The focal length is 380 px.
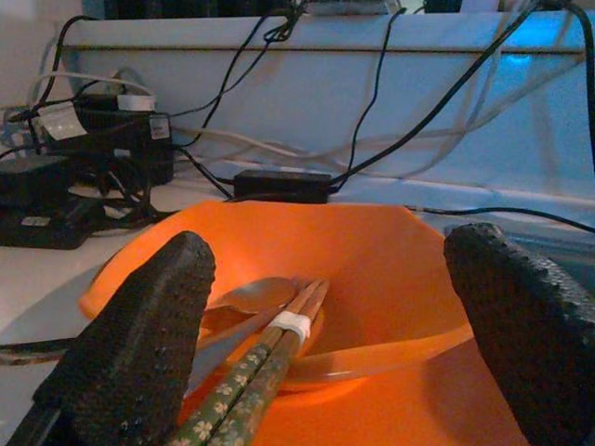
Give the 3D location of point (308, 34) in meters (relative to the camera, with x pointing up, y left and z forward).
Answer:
(0.225, -0.008, 0.441)

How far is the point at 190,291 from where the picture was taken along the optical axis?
82 millimetres

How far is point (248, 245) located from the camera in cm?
27.5

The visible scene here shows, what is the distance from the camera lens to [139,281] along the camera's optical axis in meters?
0.073

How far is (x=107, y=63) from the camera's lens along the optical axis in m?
0.561

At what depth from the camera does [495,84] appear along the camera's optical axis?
16.24 inches

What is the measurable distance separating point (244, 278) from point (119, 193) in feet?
0.789

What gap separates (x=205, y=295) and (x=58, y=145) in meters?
0.461

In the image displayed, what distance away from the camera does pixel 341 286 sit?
0.264 metres

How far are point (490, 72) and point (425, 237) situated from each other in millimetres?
279

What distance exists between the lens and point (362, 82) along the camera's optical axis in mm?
456

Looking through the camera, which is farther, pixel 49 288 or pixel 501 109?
pixel 501 109

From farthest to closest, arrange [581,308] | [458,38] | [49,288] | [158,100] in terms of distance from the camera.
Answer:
[158,100] > [458,38] > [49,288] > [581,308]

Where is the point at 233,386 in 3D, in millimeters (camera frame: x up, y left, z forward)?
(-42, 18, 97)

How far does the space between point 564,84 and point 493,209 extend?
150 millimetres

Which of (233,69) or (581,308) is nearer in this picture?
(581,308)

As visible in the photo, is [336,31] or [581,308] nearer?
[581,308]

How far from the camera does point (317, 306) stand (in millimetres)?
216

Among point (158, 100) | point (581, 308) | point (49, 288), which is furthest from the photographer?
point (158, 100)

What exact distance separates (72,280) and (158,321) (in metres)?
0.241

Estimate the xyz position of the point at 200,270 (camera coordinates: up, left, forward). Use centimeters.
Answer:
(-1.1, 2.4, 8.9)

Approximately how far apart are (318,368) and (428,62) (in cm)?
39.3

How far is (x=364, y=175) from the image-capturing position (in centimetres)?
49.4
